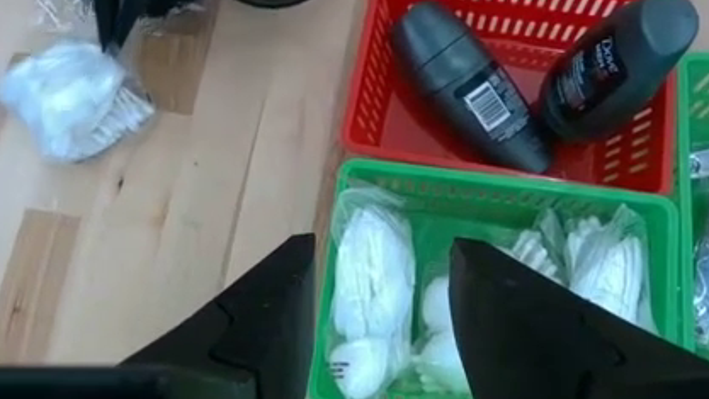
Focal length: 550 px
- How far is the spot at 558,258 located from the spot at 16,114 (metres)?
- 0.320 metres
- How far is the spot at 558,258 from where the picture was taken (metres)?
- 0.273 metres
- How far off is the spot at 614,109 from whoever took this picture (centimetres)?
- 24.8 centimetres
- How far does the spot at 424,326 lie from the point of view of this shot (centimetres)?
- 26.6 centimetres
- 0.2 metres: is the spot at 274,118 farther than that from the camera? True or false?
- True
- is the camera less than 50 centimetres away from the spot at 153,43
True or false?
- True
